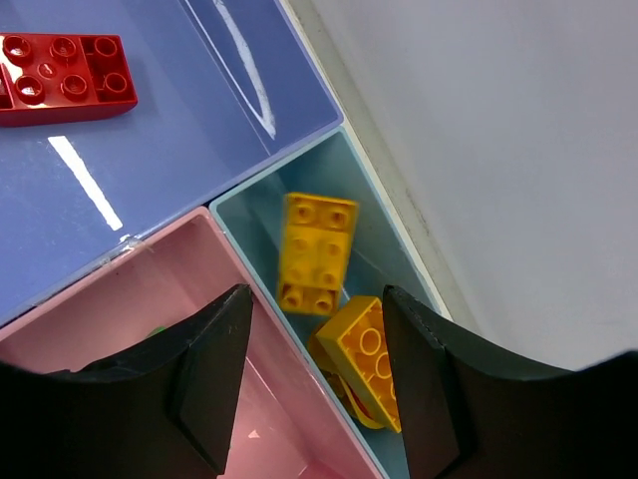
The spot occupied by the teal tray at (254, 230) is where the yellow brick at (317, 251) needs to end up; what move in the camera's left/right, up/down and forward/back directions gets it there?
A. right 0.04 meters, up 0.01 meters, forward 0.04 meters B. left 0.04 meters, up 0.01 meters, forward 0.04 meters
B
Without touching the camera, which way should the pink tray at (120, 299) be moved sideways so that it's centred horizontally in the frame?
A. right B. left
A
